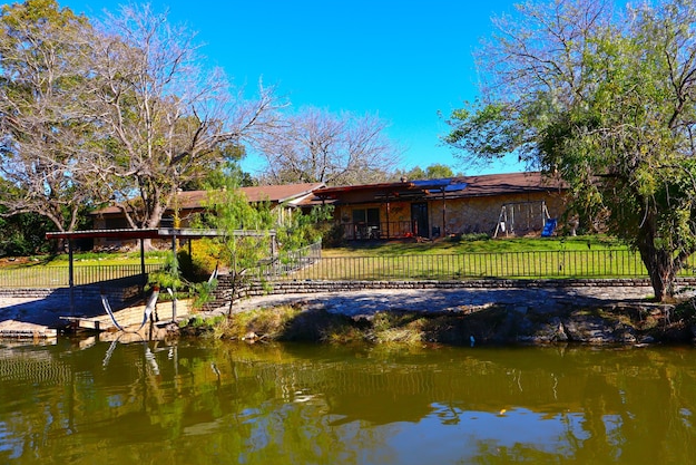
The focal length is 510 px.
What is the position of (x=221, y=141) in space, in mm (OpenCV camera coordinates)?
(-7356, -5290, 29401)

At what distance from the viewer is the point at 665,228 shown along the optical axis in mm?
11304

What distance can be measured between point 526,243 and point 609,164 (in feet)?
41.1

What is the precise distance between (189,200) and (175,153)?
541 cm

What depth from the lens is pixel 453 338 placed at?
13.0 m

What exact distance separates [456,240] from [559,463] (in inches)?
802

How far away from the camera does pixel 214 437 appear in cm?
720

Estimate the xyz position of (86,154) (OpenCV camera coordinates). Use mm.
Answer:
(-13836, -4121, 26790)

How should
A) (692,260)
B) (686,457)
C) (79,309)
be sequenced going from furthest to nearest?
(79,309), (692,260), (686,457)

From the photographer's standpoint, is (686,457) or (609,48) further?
(609,48)

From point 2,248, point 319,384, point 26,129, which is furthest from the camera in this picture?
point 2,248

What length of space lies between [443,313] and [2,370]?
10.8 meters

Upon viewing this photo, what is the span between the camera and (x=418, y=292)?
15821mm

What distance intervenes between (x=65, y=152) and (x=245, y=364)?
2038 centimetres

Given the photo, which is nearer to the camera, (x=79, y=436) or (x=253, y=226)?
(x=79, y=436)

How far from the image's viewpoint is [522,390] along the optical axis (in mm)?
9023

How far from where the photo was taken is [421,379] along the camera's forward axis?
9905 mm

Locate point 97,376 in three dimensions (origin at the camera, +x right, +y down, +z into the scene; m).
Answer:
(-5.33, 3.06, 10.80)

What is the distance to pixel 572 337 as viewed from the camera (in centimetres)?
1240

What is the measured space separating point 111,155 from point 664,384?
89.6ft

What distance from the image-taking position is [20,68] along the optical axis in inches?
1207

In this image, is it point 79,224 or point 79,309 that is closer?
point 79,309

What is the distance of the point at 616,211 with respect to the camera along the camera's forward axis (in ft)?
40.3
